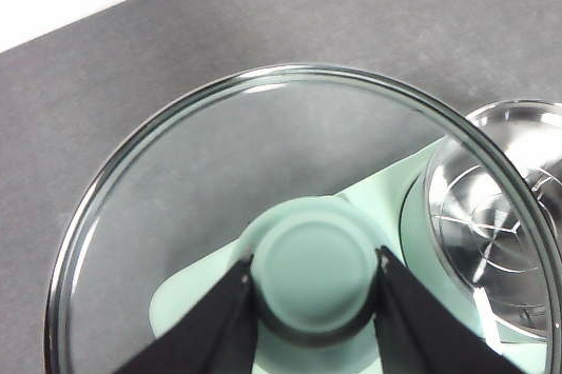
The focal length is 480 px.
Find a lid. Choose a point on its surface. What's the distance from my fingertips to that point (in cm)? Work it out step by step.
Where the fingertips would meet: at (319, 266), depth ≈ 12.3 cm
Lid: at (262, 139), depth ≈ 46.3 cm
Forward = object depth − fingertip depth = 46.3 − 12.3 = 34.0 cm
Right of the fingertips ≈ -5.3 cm
Down from the fingertips ≈ -4.1 cm
Distance = √(forward² + right² + down²) = √(34.0² + (-5.3)² + (-4.1)²) = 34.7 cm
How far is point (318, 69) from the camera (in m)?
0.178
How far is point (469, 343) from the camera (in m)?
0.078
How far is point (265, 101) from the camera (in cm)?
47.7
